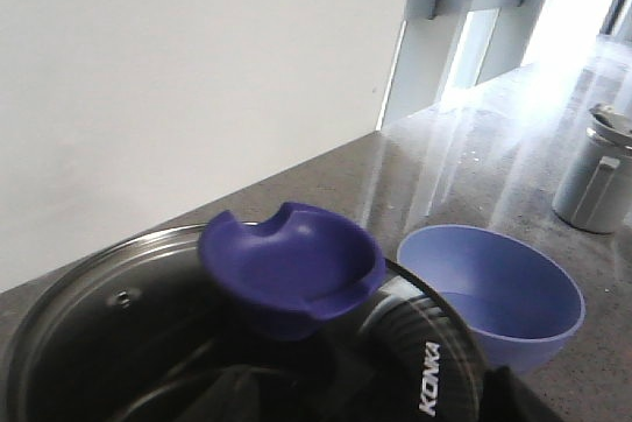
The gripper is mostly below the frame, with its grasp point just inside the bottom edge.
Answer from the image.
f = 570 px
Distance of the blue bowl at (520, 303) from the lens?
50.9 centimeters

